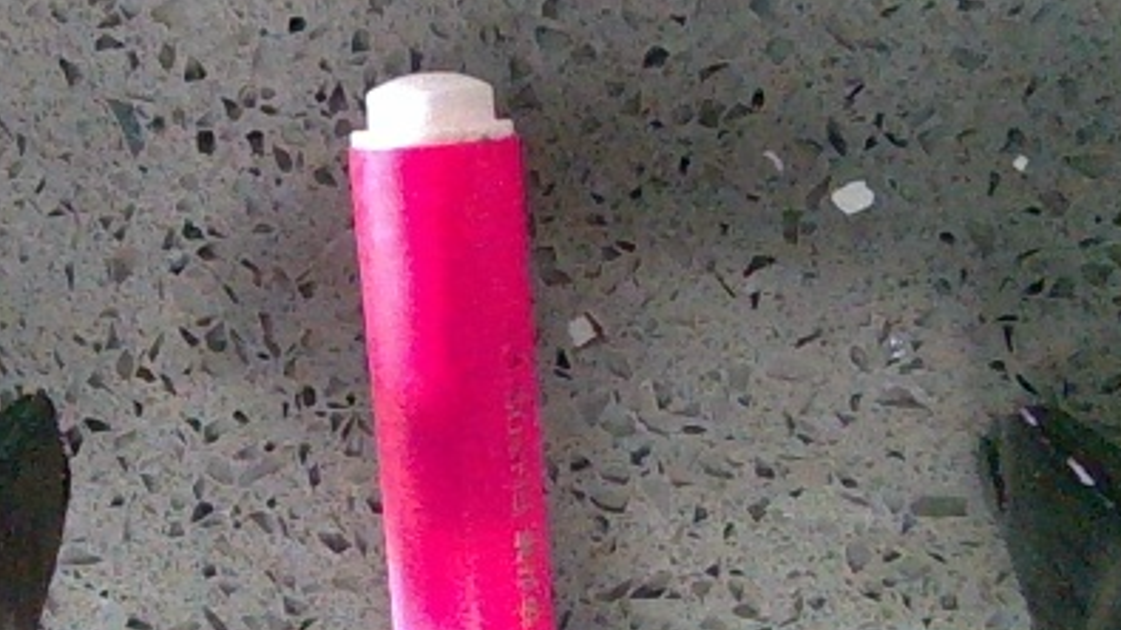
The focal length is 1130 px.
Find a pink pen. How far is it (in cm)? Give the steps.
Location: (435, 166)
Edge pixels: (381, 469), (539, 457)
Size in the image = √((539 - 381)² + (469 - 457)²) = 158 px
Physical size ≈ 1.5 cm
Distance from the camera = focal length · physical size / size in the image = 1130 · 1.5 / 158 = 10.7 cm
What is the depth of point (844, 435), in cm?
10.9
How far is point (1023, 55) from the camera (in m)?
0.103
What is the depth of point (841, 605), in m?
0.110
